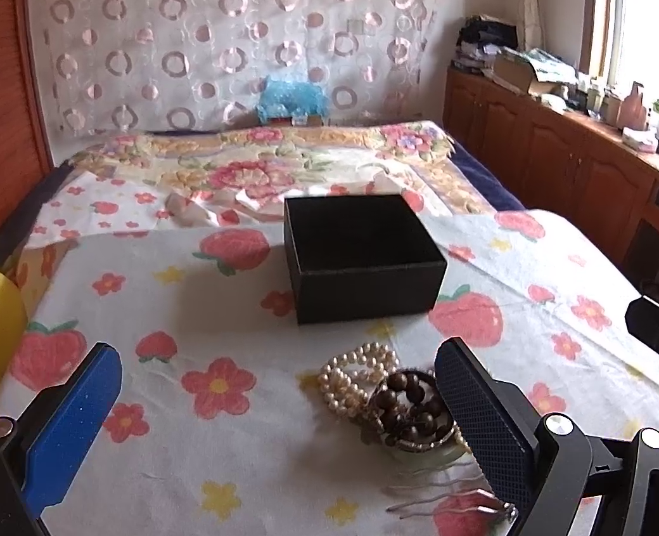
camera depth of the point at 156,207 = 97.7 centimetres
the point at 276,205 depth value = 96.1 centimetres
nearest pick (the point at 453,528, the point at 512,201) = the point at 453,528
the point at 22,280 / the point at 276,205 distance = 62.1 centimetres
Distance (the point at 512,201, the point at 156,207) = 108.2 centimetres
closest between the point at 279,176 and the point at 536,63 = the point at 279,176
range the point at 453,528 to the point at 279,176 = 112.3 centimetres
